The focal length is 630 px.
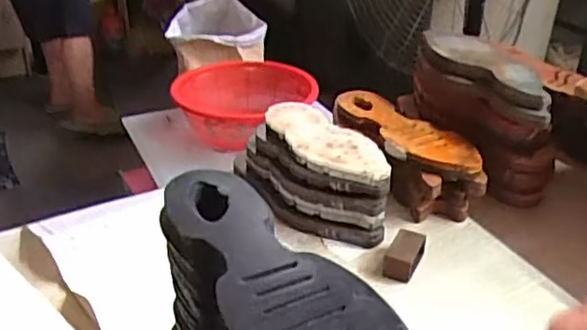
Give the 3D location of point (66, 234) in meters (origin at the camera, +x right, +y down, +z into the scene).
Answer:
(-0.300, 0.092, 0.840)

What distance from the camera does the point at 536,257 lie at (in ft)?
2.92

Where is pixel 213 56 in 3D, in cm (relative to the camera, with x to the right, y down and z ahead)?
(-27.0, -36.6, 213.0)

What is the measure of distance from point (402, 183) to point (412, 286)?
152 millimetres

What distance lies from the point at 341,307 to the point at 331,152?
1.462 ft

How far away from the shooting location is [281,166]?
88.9 cm

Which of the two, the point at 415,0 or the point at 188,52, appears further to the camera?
the point at 188,52

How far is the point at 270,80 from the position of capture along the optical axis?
188.6cm

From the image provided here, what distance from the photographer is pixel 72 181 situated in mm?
1903

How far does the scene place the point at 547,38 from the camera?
2.50 meters

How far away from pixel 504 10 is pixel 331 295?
170.9cm

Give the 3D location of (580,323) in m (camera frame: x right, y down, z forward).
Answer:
(0.135, 0.075, 0.290)

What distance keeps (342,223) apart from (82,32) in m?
2.13

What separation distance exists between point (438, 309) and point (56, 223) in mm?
527

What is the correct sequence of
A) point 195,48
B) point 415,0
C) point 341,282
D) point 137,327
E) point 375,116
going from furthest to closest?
point 195,48
point 415,0
point 375,116
point 137,327
point 341,282

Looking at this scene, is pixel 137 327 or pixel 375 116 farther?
pixel 375 116

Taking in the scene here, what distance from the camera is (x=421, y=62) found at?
3.307ft

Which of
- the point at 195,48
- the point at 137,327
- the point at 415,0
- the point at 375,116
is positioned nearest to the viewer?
the point at 137,327

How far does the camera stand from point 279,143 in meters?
0.90

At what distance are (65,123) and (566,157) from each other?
2220 mm

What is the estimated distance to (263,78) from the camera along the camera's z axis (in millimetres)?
1878

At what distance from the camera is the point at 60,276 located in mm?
799

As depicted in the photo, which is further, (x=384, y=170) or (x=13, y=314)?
(x=384, y=170)
